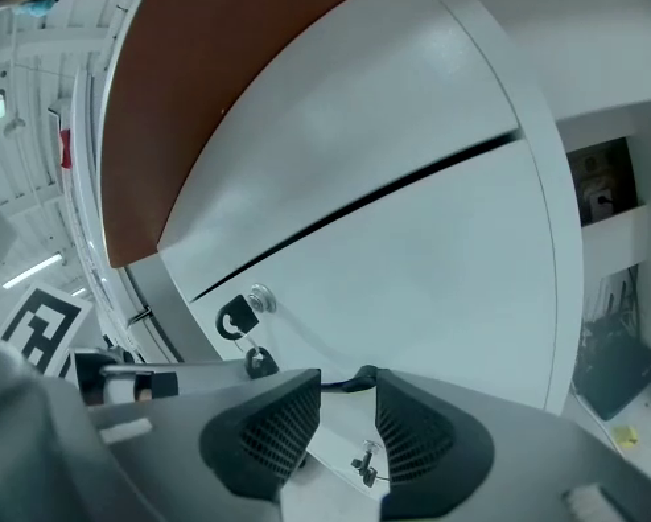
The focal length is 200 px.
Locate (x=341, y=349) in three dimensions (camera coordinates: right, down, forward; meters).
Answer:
(0.009, 0.055, 0.116)

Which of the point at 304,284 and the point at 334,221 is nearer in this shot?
the point at 334,221

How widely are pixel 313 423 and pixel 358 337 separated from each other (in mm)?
58

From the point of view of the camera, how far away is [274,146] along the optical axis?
0.09 m

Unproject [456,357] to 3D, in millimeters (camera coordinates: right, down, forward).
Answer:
(64, 47, 80)

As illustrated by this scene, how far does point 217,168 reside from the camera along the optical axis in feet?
0.36

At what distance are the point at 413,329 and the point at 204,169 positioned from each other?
0.513 ft

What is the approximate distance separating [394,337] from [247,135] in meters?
0.13

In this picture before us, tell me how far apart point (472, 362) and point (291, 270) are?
108 mm

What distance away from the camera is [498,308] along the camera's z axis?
6.4 centimetres

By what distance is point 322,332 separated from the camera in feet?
0.39

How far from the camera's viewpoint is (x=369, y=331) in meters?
0.10

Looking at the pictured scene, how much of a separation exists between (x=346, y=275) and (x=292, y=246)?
0.108 feet

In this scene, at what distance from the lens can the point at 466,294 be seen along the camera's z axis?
0.228 ft

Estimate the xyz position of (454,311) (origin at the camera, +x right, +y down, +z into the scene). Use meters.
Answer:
(0.056, 0.021, 0.074)

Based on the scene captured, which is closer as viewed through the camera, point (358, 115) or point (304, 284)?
point (358, 115)

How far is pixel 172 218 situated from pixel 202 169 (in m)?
0.08

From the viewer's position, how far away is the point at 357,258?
0.09 meters

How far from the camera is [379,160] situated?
7.0cm

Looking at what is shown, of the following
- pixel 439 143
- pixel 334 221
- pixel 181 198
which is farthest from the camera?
pixel 181 198

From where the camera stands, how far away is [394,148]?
66mm

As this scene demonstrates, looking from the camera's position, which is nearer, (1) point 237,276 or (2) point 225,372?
(2) point 225,372

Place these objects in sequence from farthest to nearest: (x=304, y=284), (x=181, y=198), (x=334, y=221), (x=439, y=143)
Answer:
(x=181, y=198) > (x=304, y=284) > (x=334, y=221) > (x=439, y=143)
